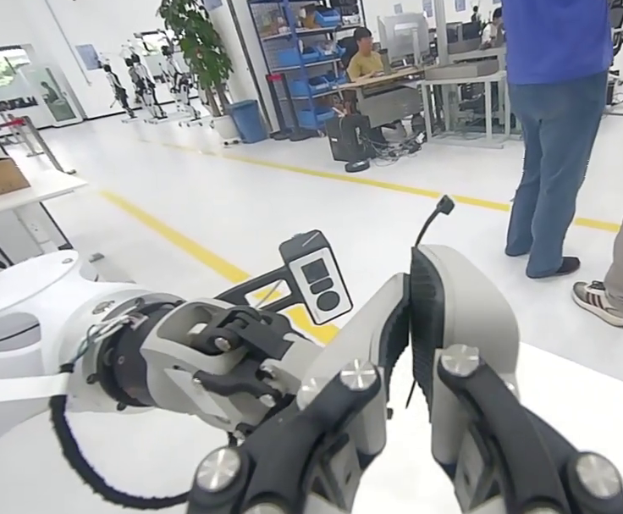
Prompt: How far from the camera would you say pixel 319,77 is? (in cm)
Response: 488.9 centimetres

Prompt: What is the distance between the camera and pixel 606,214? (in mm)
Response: 1896 millimetres

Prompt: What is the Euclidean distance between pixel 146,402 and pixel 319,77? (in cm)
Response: 519.8 centimetres

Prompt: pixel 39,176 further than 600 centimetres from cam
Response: No

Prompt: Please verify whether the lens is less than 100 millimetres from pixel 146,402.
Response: No

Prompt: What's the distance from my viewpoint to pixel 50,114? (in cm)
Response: 696.6 centimetres

